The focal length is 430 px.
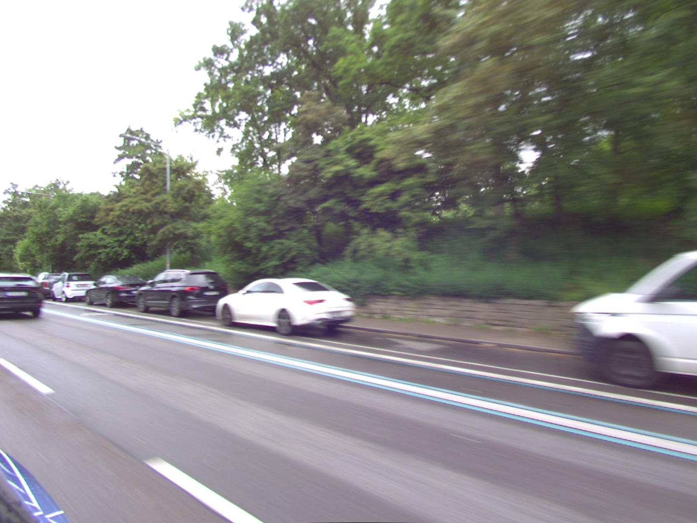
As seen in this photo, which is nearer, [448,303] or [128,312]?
[448,303]

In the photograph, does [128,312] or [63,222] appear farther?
[63,222]

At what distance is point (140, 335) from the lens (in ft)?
35.6

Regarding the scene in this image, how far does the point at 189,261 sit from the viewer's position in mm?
24608

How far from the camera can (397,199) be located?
16129 millimetres

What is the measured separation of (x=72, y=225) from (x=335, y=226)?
2142 centimetres

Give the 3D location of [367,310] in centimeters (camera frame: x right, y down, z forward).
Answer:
(67, 161, 1450)

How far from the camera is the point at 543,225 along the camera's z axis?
1467 centimetres

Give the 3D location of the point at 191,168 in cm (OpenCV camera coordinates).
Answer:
(-886, -510, 2500)

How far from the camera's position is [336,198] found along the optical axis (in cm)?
1738

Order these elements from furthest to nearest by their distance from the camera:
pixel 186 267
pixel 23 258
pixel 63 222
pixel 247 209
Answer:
pixel 23 258, pixel 63 222, pixel 186 267, pixel 247 209

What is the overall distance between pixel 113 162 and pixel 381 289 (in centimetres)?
3027

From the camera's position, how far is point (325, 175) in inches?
666

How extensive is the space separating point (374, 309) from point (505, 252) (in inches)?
180

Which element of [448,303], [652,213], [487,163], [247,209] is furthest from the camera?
[247,209]

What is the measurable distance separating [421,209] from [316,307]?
23.4ft

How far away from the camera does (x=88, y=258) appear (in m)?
34.8

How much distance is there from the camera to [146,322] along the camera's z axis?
13975 millimetres

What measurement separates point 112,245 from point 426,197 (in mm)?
23175

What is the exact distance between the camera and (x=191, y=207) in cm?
2390

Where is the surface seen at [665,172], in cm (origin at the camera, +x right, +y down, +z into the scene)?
(849, -232, 1131)

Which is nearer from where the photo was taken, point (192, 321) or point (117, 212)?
point (192, 321)

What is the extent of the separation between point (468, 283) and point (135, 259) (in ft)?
86.3
